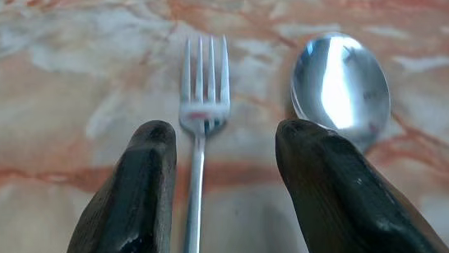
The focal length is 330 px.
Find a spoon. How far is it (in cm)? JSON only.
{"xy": [339, 87], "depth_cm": 12.4}
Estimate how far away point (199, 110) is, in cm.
14.6
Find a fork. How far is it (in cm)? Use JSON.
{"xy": [204, 112], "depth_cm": 14.4}
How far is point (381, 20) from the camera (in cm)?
18.3
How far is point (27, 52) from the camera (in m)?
0.195
